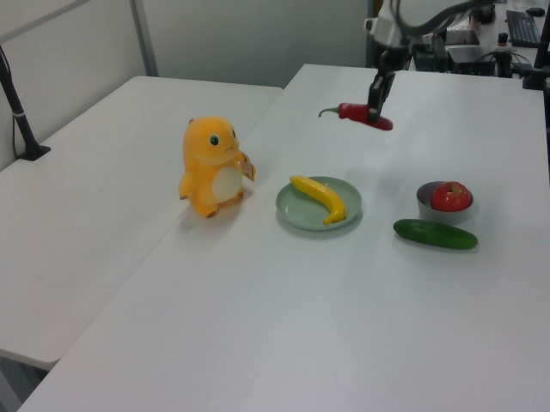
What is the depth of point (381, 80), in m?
1.145
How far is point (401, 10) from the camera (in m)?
0.966
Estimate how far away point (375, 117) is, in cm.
121.1
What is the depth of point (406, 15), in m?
0.961
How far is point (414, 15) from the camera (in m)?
0.950
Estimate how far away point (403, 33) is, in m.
1.084
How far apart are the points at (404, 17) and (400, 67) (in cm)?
17.9
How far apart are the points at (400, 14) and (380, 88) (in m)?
0.190
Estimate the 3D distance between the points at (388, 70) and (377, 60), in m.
0.033
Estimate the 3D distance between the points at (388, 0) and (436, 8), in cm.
16.4
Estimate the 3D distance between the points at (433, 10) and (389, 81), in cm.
24.0
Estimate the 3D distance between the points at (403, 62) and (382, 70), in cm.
4.8
